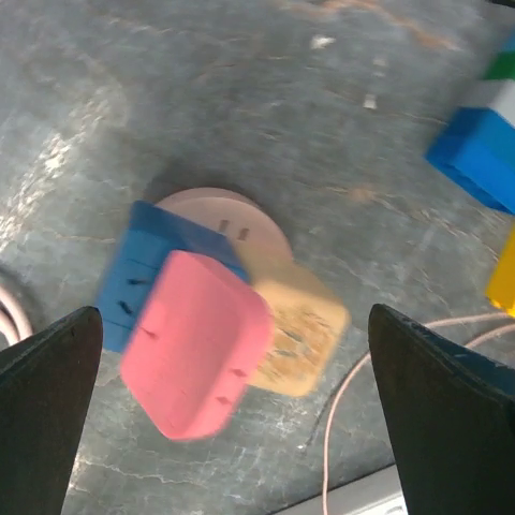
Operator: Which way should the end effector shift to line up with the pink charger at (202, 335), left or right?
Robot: left
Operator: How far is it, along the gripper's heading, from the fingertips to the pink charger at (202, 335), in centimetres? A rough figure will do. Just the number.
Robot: 1
